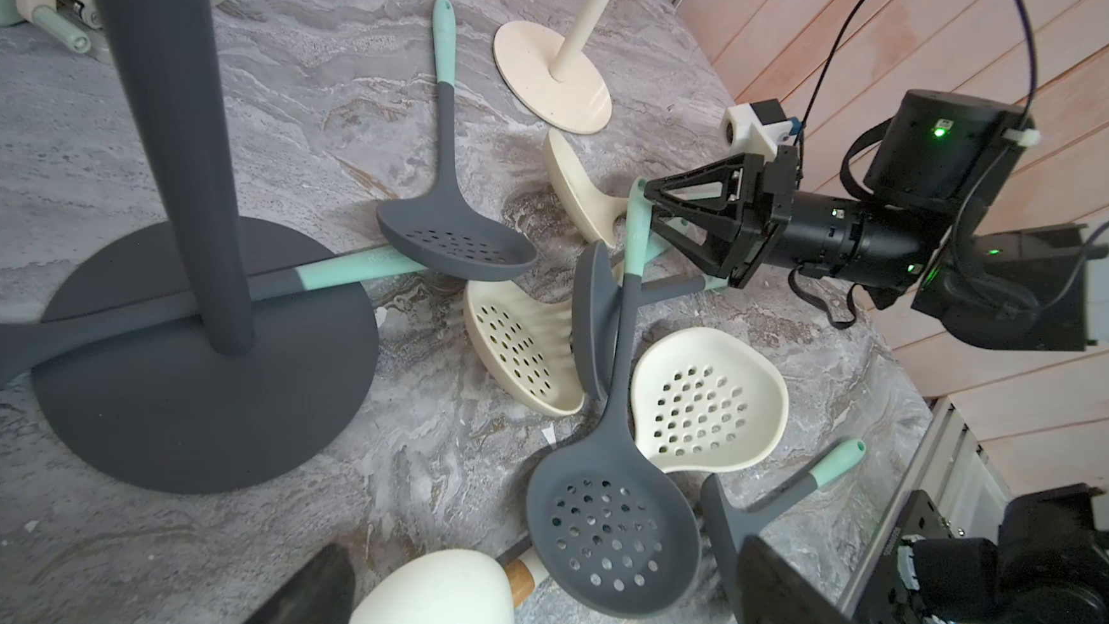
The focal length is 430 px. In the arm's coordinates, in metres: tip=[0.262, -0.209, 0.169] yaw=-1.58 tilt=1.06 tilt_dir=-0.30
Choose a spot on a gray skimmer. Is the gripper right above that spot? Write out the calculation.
Gray skimmer: pixel (611, 546)
Spot straight below the gripper: (425, 568)
Error right in the picture ≈ 0.106 m
Error up in the picture ≈ 0.010 m
Picture right, in the arm's axes = (cos(yaw), sin(yaw)) = (cos(-1.58), sin(-1.58)) = (-0.009, -1.000)
Picture up, in the arm's axes = (-sin(yaw), cos(yaw)) = (1.000, -0.009)
Move = error right × picture right + error up × picture up = 0.106 × (-0.009, -1.000) + 0.010 × (1.000, -0.009) = (0.009, -0.106) m
Goal = tip + move = (0.262, -0.209) + (0.009, -0.106) = (0.271, -0.315) m
Distance to move = √(0.009² + (-0.106)²) = 0.106 m
Lined up (within 0.02 m)? 0.106 ≥ 0.02, so no
